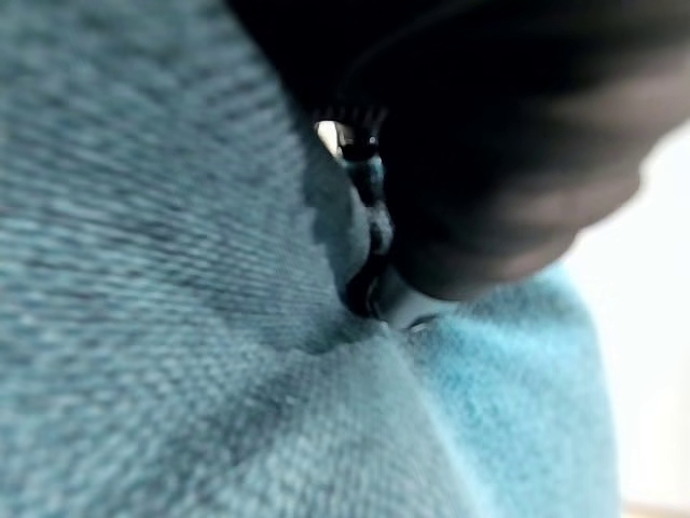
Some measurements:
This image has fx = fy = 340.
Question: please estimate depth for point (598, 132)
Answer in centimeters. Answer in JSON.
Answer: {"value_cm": 4.6}

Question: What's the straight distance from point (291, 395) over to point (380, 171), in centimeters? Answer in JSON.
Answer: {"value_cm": 7.4}

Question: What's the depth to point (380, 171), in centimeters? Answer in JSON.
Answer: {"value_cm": 10.8}

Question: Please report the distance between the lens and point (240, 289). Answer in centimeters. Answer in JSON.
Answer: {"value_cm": 6.4}

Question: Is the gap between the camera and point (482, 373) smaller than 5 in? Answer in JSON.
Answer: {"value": true}

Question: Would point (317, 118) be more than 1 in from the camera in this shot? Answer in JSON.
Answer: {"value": true}

